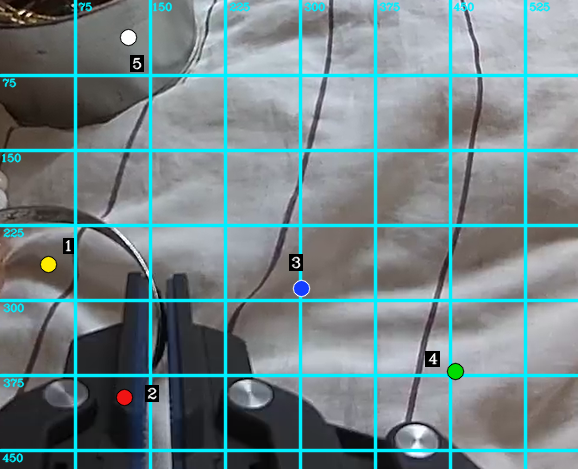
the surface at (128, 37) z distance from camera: 0.162m
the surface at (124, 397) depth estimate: 0.082m
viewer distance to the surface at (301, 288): 0.152m
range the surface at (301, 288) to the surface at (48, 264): 0.075m
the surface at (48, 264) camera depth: 0.148m
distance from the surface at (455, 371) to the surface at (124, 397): 0.095m
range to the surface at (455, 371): 0.141m
